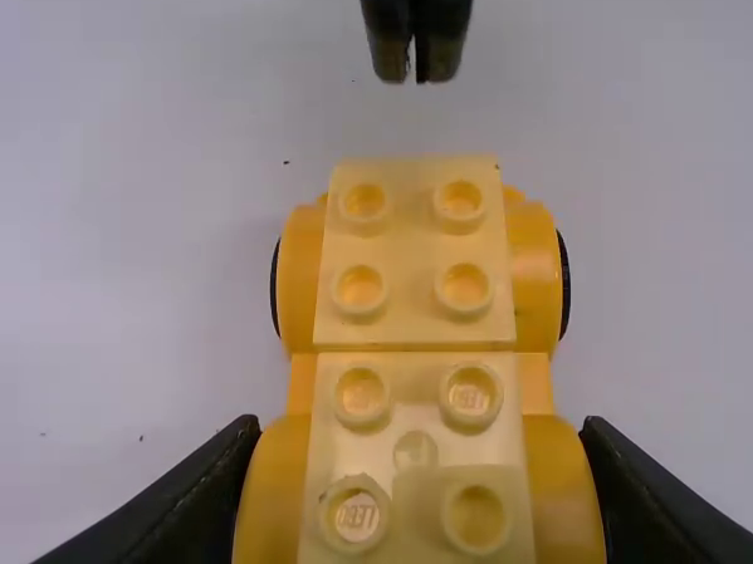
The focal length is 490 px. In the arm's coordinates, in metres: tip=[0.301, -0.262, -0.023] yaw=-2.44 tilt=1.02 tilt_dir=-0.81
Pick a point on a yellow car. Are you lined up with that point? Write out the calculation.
Yellow car: pixel (414, 248)
Where the gripper would land, going straight down: (415, 445)
Gap right in the picture ≈ 0.003 m
Gap up in the picture ≈ 0.026 m
Picture right, in the arm's axes = (cos(yaw), sin(yaw)) = (cos(-2.44), sin(-2.44)) = (-0.764, -0.645)
Picture up, in the arm's axes = (-sin(yaw), cos(yaw)) = (0.645, -0.764)
Move = gap right × picture right + gap up × picture up = 0.003 × (-0.764, -0.645) + 0.026 × (0.645, -0.764) = (0.014, -0.022) m
Goal = tip + move = (0.301, -0.262) + (0.014, -0.022) = (0.315, -0.284) m
Distance to move = √(0.014² + (-0.022)²) = 0.026 m
Lined up (within 0.02 m)? 0.026 ≥ 0.02, so no
